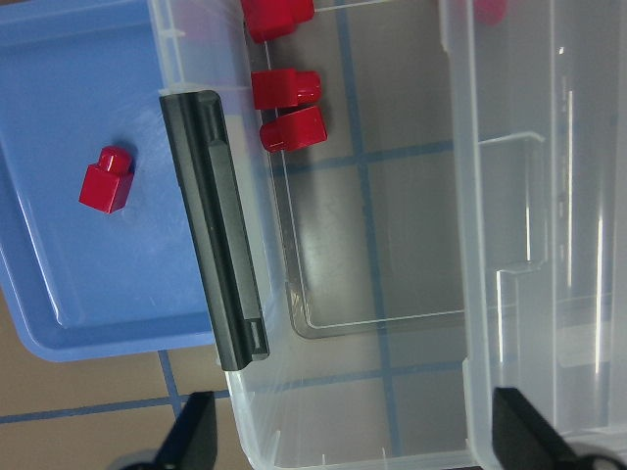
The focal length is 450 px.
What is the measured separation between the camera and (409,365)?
495 millimetres

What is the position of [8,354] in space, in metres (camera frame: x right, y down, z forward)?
(-0.340, 0.133, 0.496)

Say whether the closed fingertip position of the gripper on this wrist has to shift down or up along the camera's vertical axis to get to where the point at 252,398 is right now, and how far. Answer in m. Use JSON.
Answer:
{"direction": "down", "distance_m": 0.056}

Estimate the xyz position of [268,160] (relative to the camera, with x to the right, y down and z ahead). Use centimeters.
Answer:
(-4.7, -7.1, 43.6)

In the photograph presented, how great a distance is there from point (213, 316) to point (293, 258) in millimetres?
185

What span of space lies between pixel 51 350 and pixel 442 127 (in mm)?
451

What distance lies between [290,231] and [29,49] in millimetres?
292

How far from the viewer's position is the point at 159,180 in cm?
44.4

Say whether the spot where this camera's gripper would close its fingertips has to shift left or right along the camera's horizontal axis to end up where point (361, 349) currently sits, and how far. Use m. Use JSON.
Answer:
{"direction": "right", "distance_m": 0.035}

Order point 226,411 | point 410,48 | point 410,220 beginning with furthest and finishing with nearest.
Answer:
point 226,411
point 410,220
point 410,48

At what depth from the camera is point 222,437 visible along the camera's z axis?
52.0 cm

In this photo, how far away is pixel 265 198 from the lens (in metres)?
0.426

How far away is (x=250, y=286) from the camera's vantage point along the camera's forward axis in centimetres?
28.7

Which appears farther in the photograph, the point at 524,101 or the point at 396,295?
the point at 396,295

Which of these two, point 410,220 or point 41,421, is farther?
point 41,421

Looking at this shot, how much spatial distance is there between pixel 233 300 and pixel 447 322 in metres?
0.280

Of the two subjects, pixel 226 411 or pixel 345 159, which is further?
pixel 226 411

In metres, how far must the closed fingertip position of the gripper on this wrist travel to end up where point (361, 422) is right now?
0.386

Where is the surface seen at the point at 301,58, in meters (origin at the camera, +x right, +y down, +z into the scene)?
(-0.015, -0.160, 0.412)

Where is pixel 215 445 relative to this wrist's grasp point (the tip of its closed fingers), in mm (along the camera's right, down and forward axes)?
(-45, 10, -15)

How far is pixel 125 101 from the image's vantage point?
424 millimetres

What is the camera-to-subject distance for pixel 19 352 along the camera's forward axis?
49.5 centimetres

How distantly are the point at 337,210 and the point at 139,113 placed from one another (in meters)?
0.209

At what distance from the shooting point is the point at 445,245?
46.0 centimetres

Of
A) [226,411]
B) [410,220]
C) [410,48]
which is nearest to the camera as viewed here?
[410,48]

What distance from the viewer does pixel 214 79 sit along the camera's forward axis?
306 millimetres

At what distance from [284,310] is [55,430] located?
31.4 centimetres
